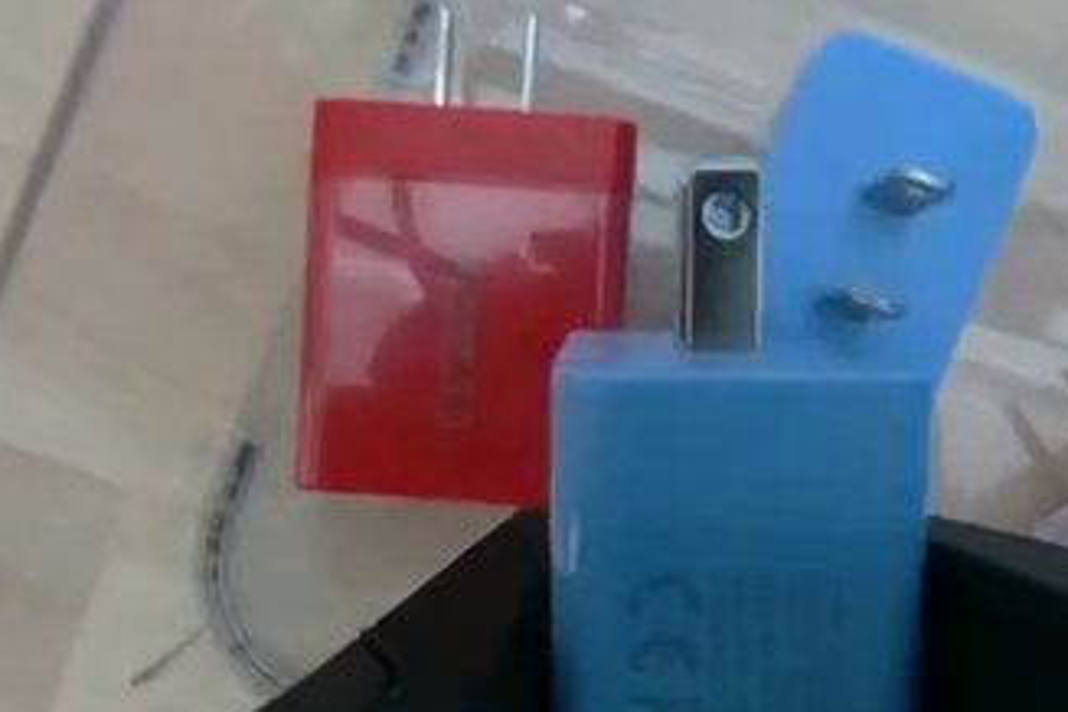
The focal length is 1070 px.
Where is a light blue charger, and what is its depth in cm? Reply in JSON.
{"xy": [736, 458], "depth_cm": 8.0}
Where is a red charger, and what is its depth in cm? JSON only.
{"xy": [468, 223], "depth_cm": 14.6}
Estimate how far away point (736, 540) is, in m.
0.081
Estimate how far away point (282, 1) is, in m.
0.176
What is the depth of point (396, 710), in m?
0.063
